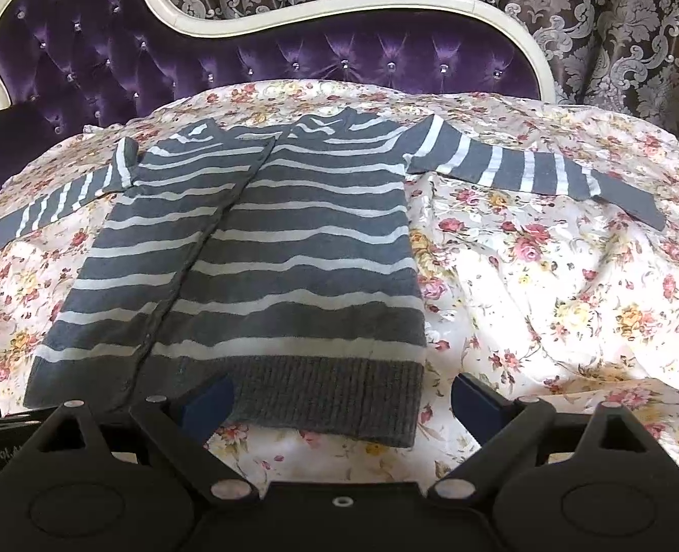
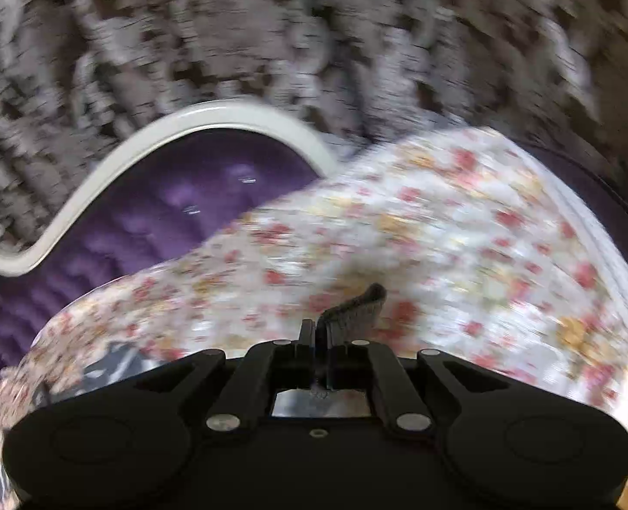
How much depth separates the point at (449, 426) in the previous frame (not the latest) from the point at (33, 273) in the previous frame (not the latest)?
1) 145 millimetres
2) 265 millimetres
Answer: 1)
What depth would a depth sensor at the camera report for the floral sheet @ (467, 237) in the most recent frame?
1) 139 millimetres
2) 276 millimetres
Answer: 2)
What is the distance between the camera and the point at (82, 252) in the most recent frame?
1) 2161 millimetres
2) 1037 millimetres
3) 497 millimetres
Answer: 3)
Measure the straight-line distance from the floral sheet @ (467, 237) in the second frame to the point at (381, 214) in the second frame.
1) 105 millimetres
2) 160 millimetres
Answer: 1)
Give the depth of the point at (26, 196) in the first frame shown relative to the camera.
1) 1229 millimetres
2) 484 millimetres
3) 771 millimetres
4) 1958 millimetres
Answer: 2)
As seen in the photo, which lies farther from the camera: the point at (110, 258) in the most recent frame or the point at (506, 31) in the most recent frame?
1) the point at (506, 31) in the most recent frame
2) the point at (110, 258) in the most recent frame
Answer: 2)
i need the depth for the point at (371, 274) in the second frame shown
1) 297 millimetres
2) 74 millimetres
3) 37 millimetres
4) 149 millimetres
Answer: 1)
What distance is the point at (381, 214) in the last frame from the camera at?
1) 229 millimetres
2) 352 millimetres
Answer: 2)
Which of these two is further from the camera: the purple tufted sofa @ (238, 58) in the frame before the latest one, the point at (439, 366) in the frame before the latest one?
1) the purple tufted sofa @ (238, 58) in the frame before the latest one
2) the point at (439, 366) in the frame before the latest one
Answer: 1)
